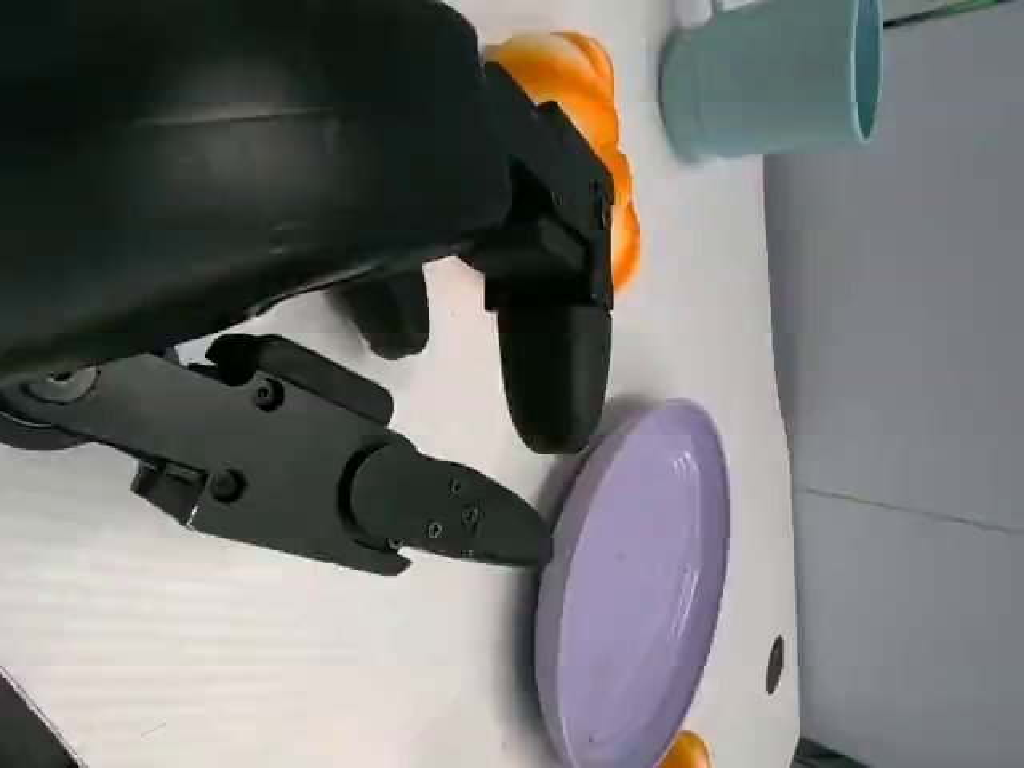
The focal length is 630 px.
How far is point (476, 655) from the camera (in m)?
0.245
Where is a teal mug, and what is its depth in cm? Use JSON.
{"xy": [776, 72], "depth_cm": 27.1}
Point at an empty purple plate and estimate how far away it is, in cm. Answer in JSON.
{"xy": [640, 594], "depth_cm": 34.5}
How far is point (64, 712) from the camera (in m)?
0.136
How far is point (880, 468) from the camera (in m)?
0.529
